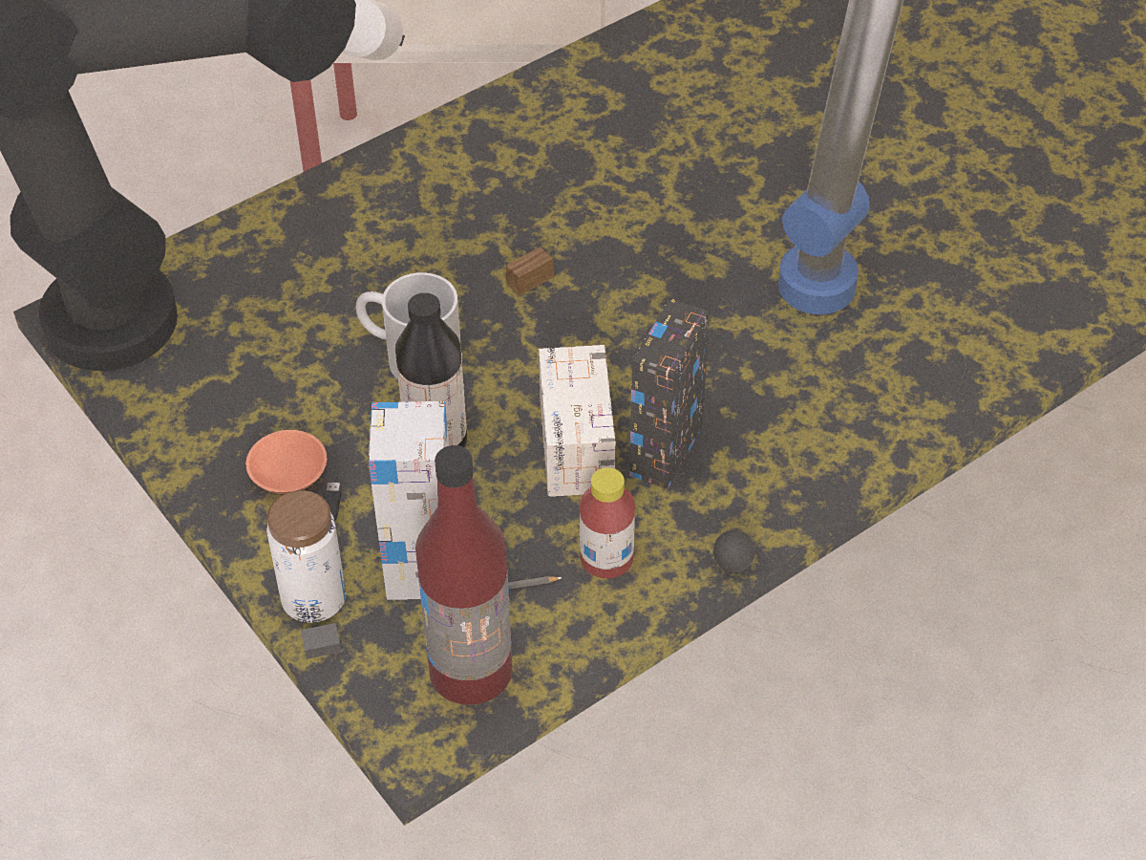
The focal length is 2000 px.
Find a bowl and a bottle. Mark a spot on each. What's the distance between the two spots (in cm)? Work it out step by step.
Bowl: pixel (286, 462), depth ≈ 197.8 cm
Bottle: pixel (432, 363), depth ≈ 187.6 cm
Offset in the image plane ≈ 17.7 cm
Depth offset = 197.8 - 187.6 = 10.2 cm
Distance = sqrt(offset in the image plane^2 + depth offset^2) = sqrt(17.7^2 + 10.2^2) = 20.4 cm
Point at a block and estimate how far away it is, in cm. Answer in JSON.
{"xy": [321, 640], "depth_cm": 182.9}
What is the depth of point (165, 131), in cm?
321.5
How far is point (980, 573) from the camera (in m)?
2.640
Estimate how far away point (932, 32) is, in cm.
240.7
